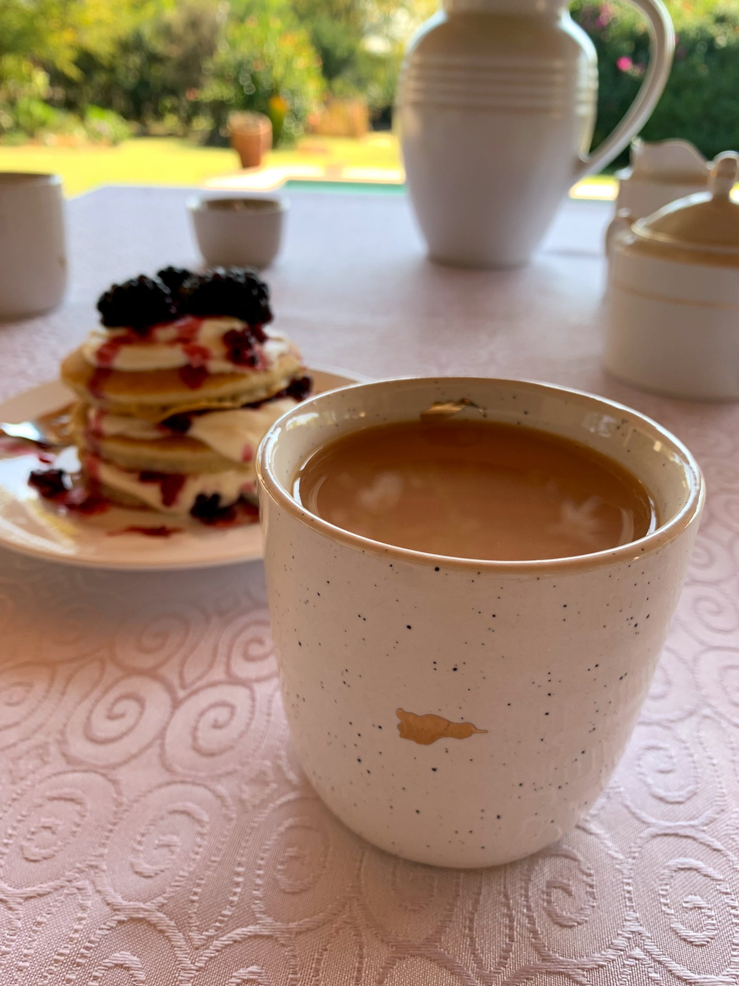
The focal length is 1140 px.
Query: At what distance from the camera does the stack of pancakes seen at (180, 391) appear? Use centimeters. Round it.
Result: around 38 centimeters
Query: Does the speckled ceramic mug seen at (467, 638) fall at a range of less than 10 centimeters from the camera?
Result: no
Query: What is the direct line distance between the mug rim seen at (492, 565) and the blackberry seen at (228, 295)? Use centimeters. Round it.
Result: around 21 centimeters
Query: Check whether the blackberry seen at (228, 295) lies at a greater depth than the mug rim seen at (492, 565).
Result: yes
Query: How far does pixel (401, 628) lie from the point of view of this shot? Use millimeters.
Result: around 222 millimeters
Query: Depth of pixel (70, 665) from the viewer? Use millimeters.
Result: around 309 millimeters
